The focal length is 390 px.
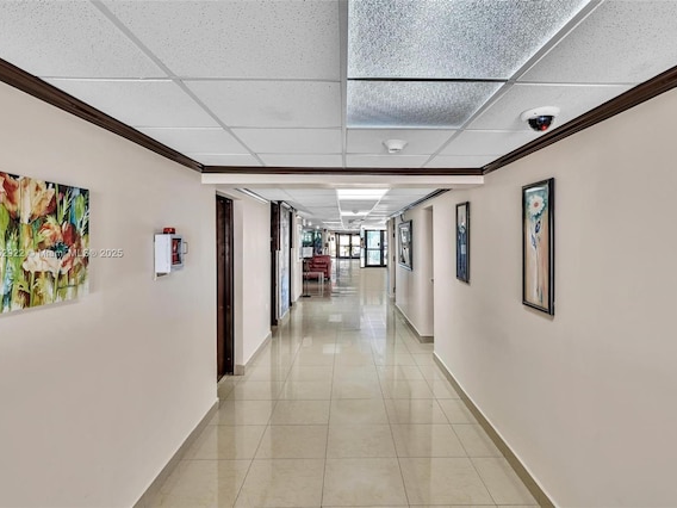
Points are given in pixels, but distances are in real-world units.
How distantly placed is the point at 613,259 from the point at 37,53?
255cm

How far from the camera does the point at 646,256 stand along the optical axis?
1618mm

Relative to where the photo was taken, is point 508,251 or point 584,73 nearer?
point 584,73

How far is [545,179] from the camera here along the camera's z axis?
2.46m

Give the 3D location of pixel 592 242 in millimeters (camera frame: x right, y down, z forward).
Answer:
(1342, -60, 1984)

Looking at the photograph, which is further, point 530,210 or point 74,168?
point 530,210

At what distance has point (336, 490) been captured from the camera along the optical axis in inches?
108

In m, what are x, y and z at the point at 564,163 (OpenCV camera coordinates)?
(1.35, -0.54, 2.26)

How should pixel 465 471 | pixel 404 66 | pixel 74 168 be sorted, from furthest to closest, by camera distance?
pixel 465 471 > pixel 74 168 > pixel 404 66

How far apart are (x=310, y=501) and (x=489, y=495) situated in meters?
1.24

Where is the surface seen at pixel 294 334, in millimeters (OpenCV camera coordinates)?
(-803, 1497, 7196)

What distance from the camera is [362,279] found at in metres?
16.0

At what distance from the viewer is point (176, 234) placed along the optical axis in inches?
119

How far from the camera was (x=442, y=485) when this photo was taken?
2753 mm

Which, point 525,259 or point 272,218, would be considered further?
point 272,218

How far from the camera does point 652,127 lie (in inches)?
63.0

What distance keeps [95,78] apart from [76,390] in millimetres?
1452

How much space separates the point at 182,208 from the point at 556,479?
3235mm

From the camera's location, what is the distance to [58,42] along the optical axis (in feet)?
4.34

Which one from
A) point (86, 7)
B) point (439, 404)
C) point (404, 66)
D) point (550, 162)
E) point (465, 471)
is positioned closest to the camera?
point (86, 7)

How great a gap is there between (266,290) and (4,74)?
17.4ft

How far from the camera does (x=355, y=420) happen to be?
12.4 feet

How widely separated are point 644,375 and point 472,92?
146cm
